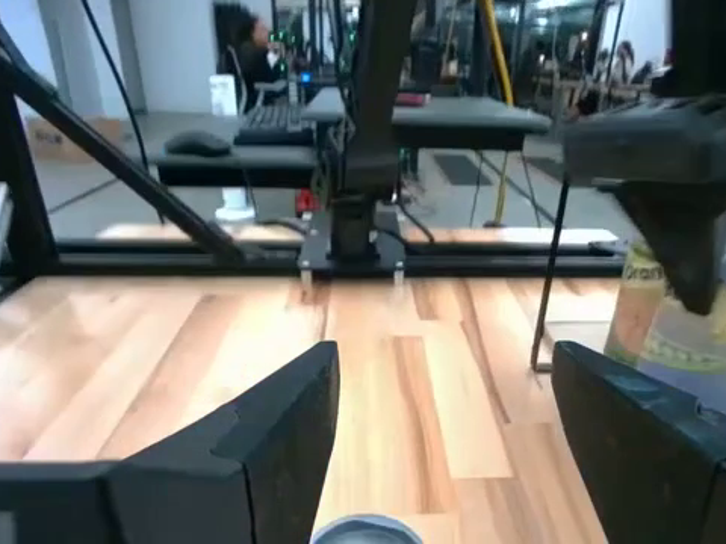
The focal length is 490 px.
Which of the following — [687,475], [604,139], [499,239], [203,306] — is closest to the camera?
[687,475]

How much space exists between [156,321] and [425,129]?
0.59 meters

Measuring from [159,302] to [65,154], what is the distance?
4.11m

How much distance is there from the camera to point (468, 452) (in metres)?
0.34

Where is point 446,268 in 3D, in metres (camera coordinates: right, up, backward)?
(0.103, 0.005, -0.593)

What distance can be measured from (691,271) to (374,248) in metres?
0.41

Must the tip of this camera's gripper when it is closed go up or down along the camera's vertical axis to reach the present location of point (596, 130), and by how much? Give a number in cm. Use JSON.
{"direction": "up", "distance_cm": 7.0}

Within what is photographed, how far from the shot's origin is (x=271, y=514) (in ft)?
0.22

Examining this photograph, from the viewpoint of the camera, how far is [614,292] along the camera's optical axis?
557mm

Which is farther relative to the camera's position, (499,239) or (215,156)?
(215,156)

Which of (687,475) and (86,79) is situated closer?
(687,475)

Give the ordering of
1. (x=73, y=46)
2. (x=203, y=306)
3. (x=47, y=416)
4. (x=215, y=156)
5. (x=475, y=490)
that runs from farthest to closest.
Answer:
(x=73, y=46)
(x=215, y=156)
(x=203, y=306)
(x=47, y=416)
(x=475, y=490)

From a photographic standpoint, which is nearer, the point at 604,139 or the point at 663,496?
the point at 663,496

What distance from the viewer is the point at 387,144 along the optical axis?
50.8cm

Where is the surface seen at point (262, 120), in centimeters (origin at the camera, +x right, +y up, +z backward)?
(-21.5, 33.0, -108.8)

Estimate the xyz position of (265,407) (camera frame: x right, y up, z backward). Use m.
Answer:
(-0.014, -0.020, -0.074)

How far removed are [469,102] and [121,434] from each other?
0.98m

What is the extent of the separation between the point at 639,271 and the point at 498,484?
17.1 centimetres

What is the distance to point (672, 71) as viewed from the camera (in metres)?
0.20

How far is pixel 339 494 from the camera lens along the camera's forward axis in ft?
1.00

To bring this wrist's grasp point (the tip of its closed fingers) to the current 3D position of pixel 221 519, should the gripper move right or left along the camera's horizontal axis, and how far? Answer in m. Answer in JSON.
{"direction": "left", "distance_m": 0.035}

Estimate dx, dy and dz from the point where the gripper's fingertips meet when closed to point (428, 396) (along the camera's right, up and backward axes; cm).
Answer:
(3.3, -8.1, -28.3)

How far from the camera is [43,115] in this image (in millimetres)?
518

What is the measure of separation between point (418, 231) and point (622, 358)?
1.277ft

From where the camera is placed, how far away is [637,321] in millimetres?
327

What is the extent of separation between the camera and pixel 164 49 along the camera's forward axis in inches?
195.31

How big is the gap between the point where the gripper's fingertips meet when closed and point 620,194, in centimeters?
13.7
